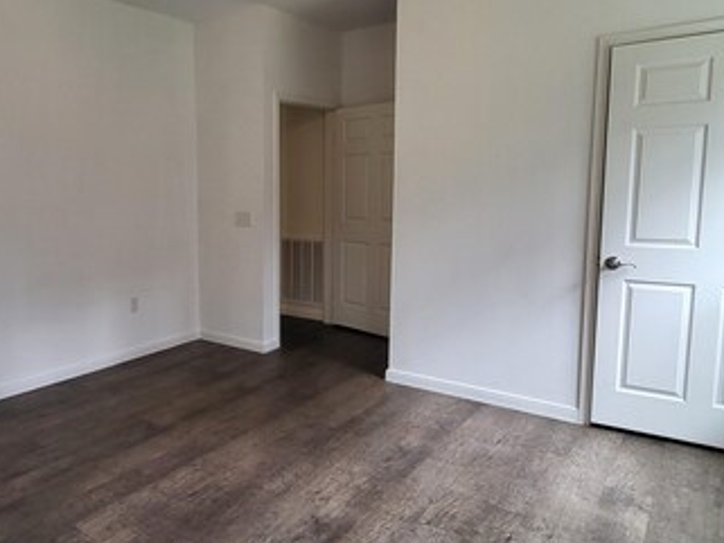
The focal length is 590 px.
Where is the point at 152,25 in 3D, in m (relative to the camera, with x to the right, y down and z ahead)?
(-1.56, -1.82, 4.07)

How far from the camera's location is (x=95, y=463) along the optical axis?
2617mm

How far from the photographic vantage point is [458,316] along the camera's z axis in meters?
3.70

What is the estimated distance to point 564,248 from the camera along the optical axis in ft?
11.1

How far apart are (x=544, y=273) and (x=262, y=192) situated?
6.60 ft

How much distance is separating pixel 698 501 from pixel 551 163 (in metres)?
1.66

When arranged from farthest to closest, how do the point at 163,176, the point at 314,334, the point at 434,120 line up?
the point at 314,334, the point at 163,176, the point at 434,120

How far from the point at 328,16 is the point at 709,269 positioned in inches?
120

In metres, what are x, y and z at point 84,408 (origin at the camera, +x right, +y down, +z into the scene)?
(-1.64, 0.82, 3.22)

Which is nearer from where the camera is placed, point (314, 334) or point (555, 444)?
point (555, 444)

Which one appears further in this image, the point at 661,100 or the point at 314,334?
the point at 314,334

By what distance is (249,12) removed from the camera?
4.18 m

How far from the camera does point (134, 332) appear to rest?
420cm

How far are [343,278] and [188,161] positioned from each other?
5.78 ft

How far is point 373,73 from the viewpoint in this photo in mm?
5013

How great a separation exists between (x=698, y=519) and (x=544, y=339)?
1111 millimetres

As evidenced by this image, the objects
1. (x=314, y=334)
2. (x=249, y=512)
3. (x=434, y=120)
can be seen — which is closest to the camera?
(x=249, y=512)

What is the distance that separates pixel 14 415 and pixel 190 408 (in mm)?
1016

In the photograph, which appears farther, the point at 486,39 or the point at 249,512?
the point at 486,39

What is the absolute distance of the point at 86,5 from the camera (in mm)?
3564

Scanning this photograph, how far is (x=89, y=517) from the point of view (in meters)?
2.19

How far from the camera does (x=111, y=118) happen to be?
383cm

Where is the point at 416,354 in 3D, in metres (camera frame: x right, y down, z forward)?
(0.30, 0.52, 3.85)
